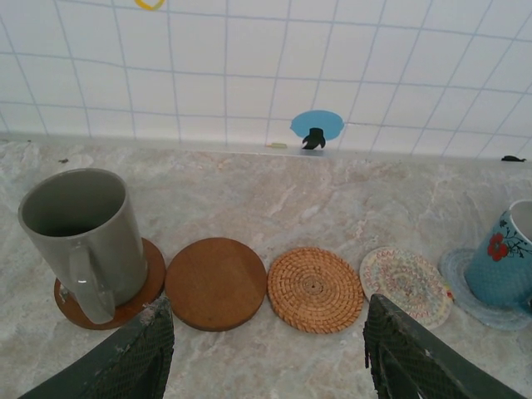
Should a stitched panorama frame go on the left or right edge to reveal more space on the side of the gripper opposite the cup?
Right.
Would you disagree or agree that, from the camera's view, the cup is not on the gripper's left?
Disagree.
